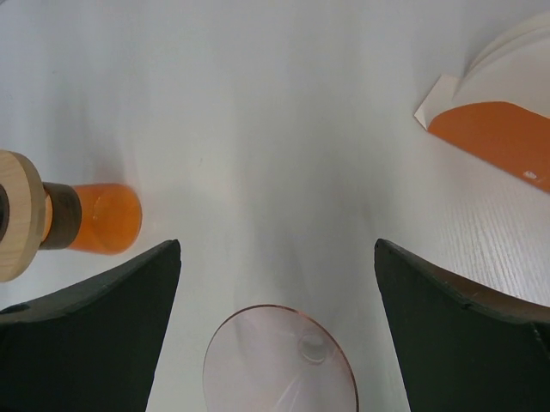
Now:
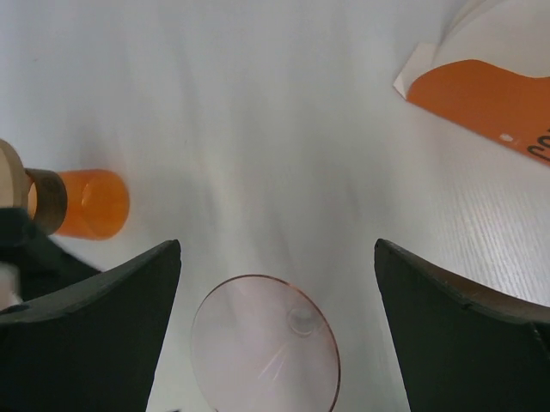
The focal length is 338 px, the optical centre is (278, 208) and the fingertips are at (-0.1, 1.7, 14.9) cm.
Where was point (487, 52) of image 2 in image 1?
[517, 95]
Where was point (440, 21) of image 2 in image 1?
[464, 54]
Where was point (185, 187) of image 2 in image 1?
[197, 206]
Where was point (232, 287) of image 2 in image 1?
[242, 319]
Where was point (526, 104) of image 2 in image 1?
out of view
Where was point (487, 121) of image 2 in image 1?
[511, 158]
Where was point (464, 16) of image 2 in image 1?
[489, 53]
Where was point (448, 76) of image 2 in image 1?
[473, 114]
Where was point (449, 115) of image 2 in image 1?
[470, 149]
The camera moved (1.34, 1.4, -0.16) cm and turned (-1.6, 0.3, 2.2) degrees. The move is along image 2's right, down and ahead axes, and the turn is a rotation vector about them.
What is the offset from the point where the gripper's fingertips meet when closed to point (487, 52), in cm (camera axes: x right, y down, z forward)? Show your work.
Same point in image 1: (517, 95)
Lens distortion: small
Without the rotation = (517, 95) rotated by (1.6, -0.3, -2.2) degrees = (512, 76)
Shift in x = 512 - 487 = 25 px
Pixels from centre = 512 - 278 = 234 px
Depth = (focal length * move right - pixels from centre * move ahead) / shift = (338 * 1.34 - 234 * (-0.16)) / 25 = (452.92 - (-37.44)) / 25 = 490.36 / 25 = 19.6 cm
Right of the camera ≈ 12.3 cm
Down from the camera ≈ -9.2 cm
From the fingertips = (right, down, depth) - fingertips = (12.3, -9.2, 19.6) - (-0.1, 1.7, 14.9) = (12.4, -10.9, 4.7) cm
If I closed now, would that point be between the fingertips? no
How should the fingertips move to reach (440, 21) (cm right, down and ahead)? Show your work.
Same point in image 1: (464, 54)
Lens distortion: small
Without the rotation = (464, 54) rotated by (1.6, -0.3, -2.2) degrees = (458, 36)
Shift in x = 458 - 440 = 18 px
Pixels from centre = 458 - 278 = 180 px
Depth = (focal length * move right - pixels from centre * move ahead) / shift = (338 * 1.34 - 180 * (-0.16)) / 18 = (452.92 - (-28.8)) / 18 = 481.72 / 18 = 26.8 cm
Right of the camera ≈ 13.0 cm
Down from the camera ≈ -15.1 cm
From the fingertips = (right, down, depth) - fingertips = (13.0, -15.1, 26.8) - (-0.1, 1.7, 14.9) = (13.1, -16.8, 11.9) cm
If I closed now, would that point be between the fingertips? no
